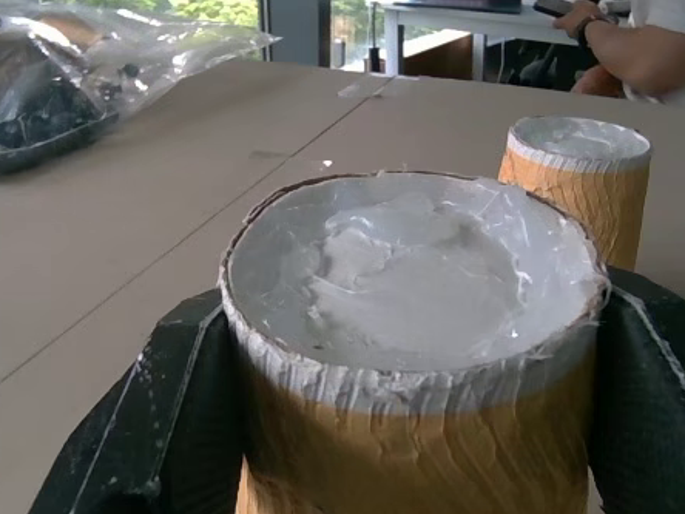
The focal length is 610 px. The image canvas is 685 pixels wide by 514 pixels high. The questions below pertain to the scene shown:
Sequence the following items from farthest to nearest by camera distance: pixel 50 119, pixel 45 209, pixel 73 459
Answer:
pixel 50 119 → pixel 45 209 → pixel 73 459

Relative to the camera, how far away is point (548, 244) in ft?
0.30

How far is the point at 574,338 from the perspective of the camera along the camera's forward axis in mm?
73

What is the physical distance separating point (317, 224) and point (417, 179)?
0.02 meters

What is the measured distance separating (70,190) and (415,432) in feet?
1.23

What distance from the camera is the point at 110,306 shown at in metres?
0.28

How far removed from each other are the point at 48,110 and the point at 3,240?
0.15m

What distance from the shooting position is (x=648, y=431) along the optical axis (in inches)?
2.68

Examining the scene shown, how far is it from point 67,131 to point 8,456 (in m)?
0.31

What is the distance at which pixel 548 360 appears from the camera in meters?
0.07

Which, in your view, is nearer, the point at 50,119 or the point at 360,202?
the point at 360,202

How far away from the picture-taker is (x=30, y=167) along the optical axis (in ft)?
1.39

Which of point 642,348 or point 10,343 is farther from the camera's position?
point 10,343

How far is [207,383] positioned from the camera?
2.91 inches

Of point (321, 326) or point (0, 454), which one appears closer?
point (321, 326)

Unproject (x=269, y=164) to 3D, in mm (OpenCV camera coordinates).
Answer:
(-51, -65, 430)

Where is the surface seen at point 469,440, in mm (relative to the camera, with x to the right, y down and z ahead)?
(14, 21, 69)

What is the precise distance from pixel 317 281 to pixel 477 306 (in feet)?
0.08

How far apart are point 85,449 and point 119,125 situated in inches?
18.74

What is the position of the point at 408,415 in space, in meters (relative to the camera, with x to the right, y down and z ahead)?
(0.007, 0.018, 0.067)

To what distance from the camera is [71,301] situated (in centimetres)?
27.9

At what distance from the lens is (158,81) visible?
56.2 cm

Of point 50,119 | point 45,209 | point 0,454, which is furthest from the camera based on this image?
point 50,119
